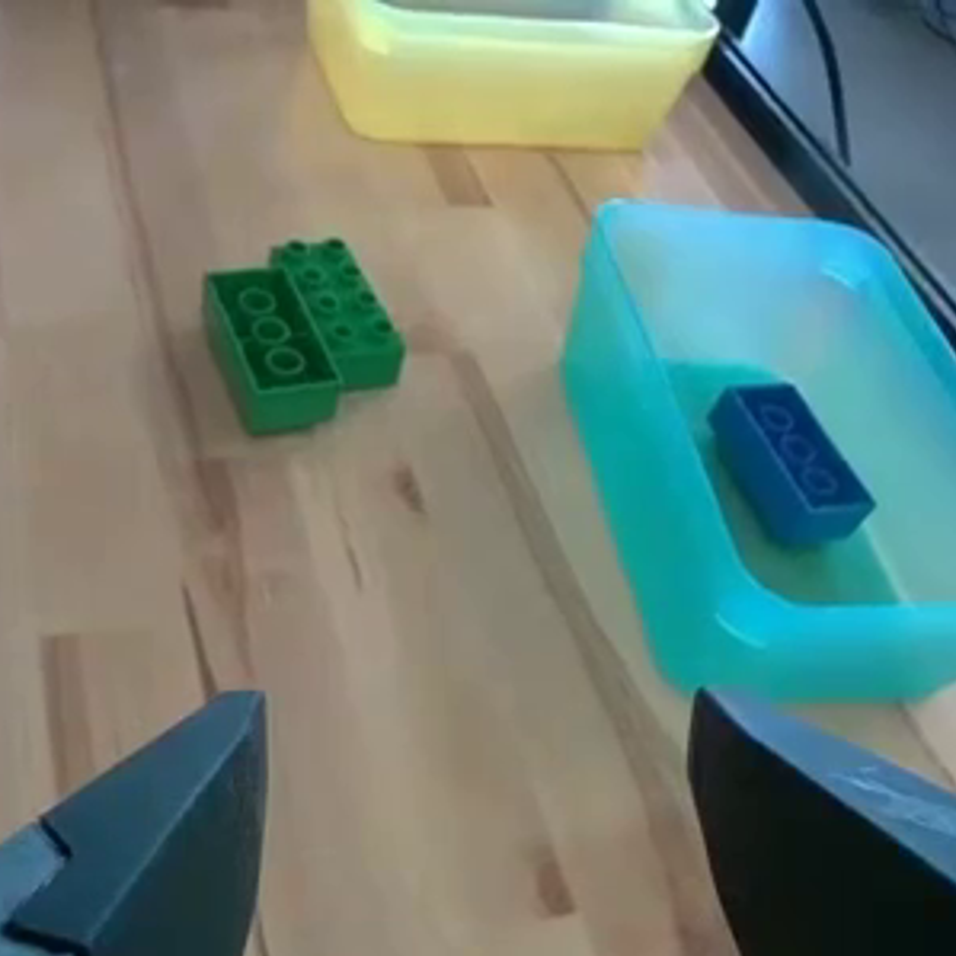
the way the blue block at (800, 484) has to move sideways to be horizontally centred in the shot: left.
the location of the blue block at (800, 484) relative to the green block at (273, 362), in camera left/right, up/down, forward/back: 7.4 inches to the right, 1.6 inches down and 0.5 inches forward
